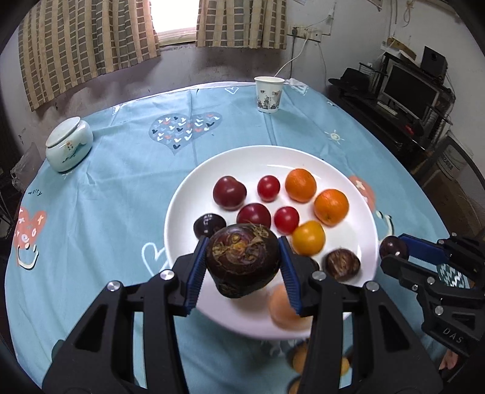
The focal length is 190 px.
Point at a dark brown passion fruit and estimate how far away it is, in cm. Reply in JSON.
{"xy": [242, 258], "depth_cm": 9.7}
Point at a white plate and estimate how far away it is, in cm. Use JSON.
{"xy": [264, 161], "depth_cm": 27.7}
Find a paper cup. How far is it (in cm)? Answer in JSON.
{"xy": [269, 94], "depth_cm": 38.6}
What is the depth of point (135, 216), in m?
0.227
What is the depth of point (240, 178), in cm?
26.2
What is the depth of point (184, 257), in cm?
9.5
